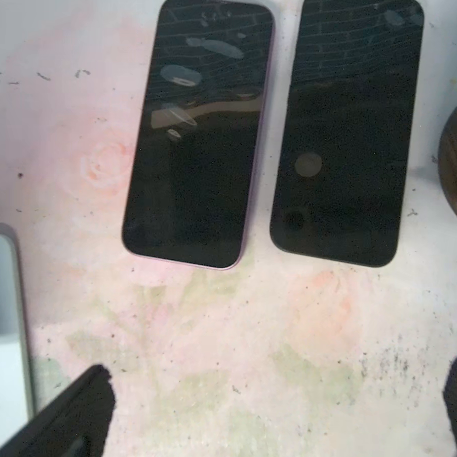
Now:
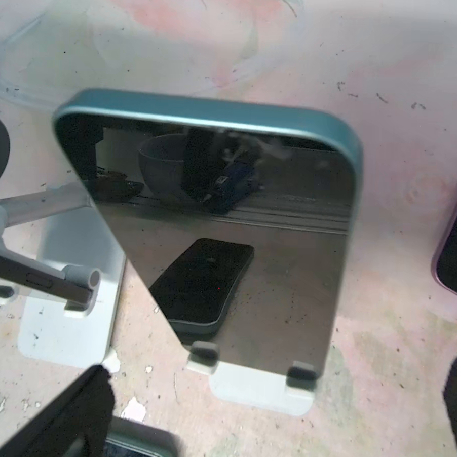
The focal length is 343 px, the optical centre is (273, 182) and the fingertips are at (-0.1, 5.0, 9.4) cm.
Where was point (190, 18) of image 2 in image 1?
out of view
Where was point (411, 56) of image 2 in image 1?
[64, 21]
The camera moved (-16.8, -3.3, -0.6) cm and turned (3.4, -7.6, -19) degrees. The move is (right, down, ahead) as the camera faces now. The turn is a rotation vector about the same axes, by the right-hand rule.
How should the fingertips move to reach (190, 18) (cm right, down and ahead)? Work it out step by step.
Match in image 1: out of view, so can't triangulate
Depth by eye: about 27.9 cm
Right of the camera: about -6.7 cm
Down from the camera: about -12.5 cm
From the fingertips = (right, down, depth) - fingertips = (-6.7, -12.5, 27.9) - (-0.1, 5.0, 9.4) = (-6.6, -17.5, 18.5) cm
Between the fingers? no
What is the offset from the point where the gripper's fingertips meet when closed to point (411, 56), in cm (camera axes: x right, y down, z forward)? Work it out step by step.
Match in image 1: (64, 21)
Lens distortion: small
Without the rotation = (64, 21) rotated by (-3.4, 7.6, 19) degrees = (180, 6)
Disparity in x = 180 - 411 = -231 px
Pixels from centre = 180 - 273 = -93 px
Depth = (focal length * move right - pixels from centre * move ahead) / disparity = (343 * (-16.8) - (-93) * (-0.6)) / (-231) = (-5762.4 - 55.8) / (-231) = -5818.2 / (-231) = 25.2 cm
Right of the camera: about 10.1 cm
Down from the camera: about -8.7 cm
From the fingertips = (right, down, depth) - fingertips = (10.1, -8.7, 25.2) - (-0.1, 5.0, 9.4) = (10.2, -13.7, 15.8) cm
Between the fingers? no
